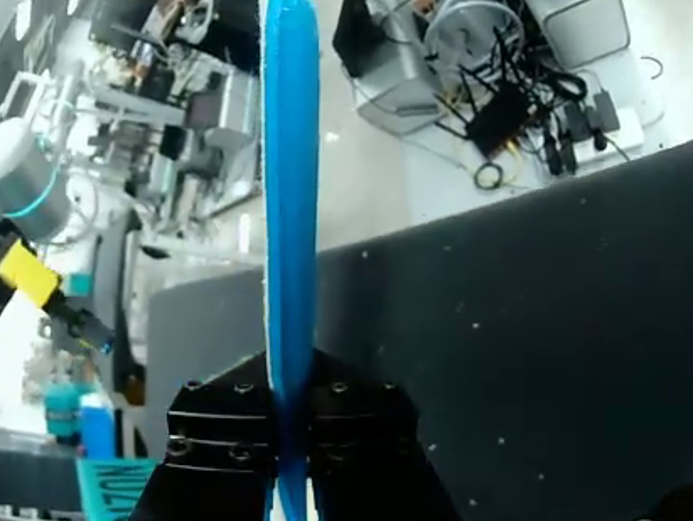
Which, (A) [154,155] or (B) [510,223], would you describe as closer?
(B) [510,223]

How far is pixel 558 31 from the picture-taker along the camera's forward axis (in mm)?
559

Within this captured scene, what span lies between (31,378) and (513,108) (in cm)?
662.5

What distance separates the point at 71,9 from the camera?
3912 millimetres

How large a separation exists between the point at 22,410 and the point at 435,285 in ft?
21.82

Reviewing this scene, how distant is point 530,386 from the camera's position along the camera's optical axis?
15.6cm

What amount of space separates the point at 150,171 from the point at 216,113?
5.406ft

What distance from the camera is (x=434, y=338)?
0.20 metres

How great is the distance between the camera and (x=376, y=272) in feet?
0.80

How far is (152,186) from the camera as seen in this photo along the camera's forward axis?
2.85 m

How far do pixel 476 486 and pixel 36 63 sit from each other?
7362mm

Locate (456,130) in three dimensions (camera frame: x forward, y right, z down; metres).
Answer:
(0.922, 0.317, -0.354)

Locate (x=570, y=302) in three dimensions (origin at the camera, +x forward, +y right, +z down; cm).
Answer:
(14.8, 11.0, 2.2)

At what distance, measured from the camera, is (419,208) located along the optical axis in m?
1.02

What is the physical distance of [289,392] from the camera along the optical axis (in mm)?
93

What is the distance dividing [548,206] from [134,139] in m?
4.06

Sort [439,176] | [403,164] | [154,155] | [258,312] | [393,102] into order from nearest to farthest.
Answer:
[258,312] < [393,102] < [439,176] < [403,164] < [154,155]

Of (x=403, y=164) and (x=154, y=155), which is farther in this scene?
(x=154, y=155)

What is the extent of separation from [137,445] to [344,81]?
5.868 feet

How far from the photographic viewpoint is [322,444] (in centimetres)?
8.3

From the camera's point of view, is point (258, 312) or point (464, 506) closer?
point (464, 506)

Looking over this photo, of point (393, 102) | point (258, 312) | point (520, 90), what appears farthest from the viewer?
point (393, 102)

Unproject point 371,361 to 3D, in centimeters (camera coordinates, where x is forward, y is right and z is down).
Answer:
(23.4, 1.8, 6.8)
